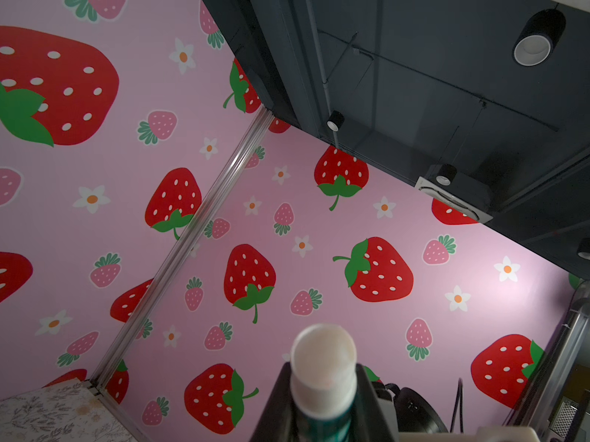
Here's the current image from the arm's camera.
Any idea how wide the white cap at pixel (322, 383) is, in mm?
17 mm
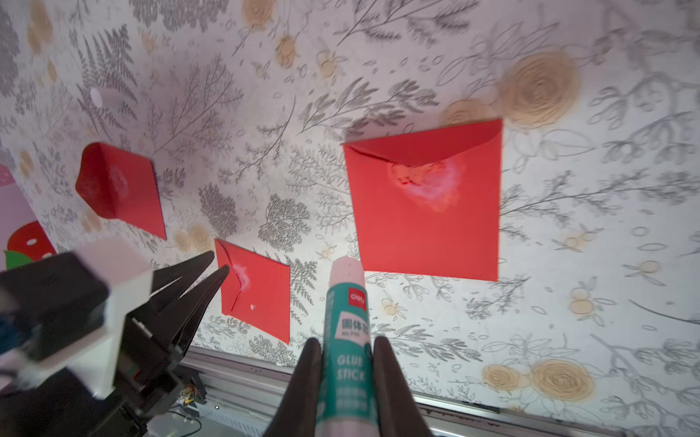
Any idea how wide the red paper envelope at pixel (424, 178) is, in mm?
115 mm
